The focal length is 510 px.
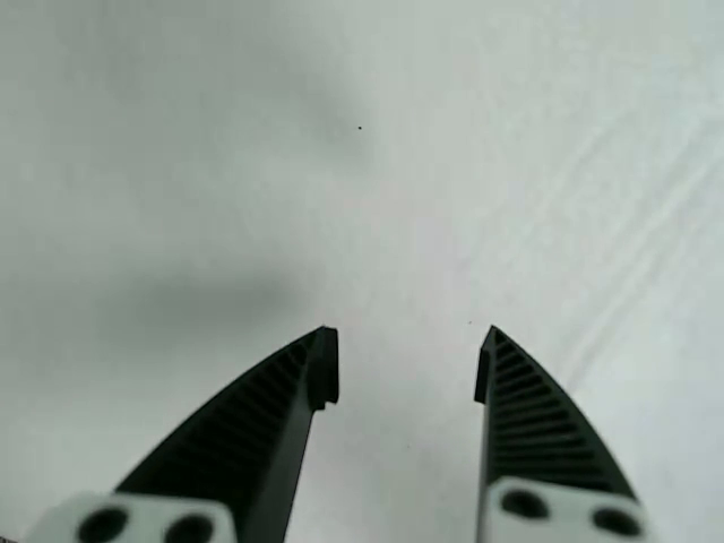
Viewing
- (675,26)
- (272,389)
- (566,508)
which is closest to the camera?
(566,508)

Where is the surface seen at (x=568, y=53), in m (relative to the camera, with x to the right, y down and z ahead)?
(0.064, -0.067, 0.157)

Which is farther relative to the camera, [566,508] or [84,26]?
[84,26]

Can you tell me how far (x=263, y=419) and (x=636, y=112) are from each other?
147mm

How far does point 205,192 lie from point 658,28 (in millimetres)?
152

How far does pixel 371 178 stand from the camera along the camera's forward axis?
17.2 centimetres

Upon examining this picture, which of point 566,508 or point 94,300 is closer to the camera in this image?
point 566,508

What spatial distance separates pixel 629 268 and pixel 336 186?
106 mm

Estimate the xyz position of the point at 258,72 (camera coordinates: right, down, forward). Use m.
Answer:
(-0.033, -0.063, 0.163)

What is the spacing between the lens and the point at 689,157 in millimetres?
166

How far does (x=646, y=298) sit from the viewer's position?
18.2cm

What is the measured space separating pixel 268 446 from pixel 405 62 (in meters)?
0.122

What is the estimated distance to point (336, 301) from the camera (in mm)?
188

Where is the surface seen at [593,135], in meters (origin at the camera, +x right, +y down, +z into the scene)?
(0.075, -0.044, 0.165)

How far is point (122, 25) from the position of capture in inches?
6.29

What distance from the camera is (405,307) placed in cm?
18.7

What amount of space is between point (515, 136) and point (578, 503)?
0.122m

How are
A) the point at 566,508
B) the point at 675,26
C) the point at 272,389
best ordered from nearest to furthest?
the point at 566,508 → the point at 272,389 → the point at 675,26

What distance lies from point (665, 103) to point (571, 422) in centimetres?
12.0

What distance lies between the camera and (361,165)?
17.1 cm

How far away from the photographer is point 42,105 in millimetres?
169

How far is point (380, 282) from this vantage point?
7.26 inches

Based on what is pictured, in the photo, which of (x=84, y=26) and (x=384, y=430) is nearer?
(x=84, y=26)
